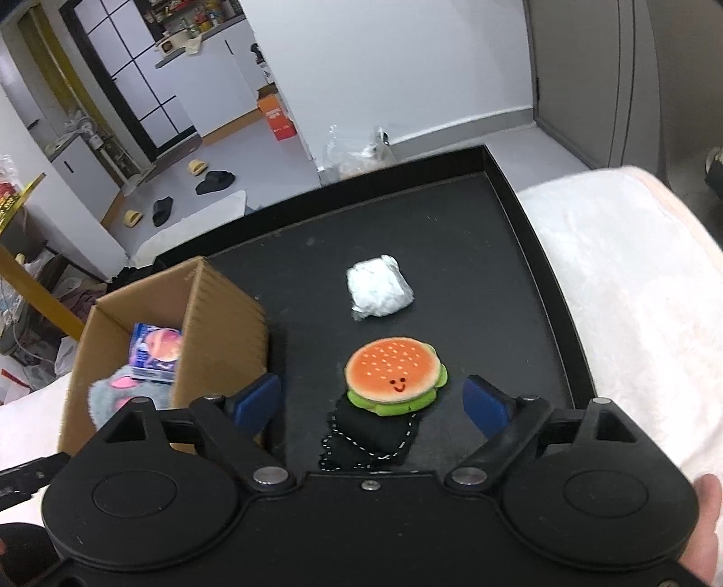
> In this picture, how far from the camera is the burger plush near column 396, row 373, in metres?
Around 0.199m
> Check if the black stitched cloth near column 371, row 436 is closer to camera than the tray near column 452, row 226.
Yes
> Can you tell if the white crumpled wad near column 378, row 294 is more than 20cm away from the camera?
Yes
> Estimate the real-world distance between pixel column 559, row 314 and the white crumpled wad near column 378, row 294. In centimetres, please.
Around 12.9cm
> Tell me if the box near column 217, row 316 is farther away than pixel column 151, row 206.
No
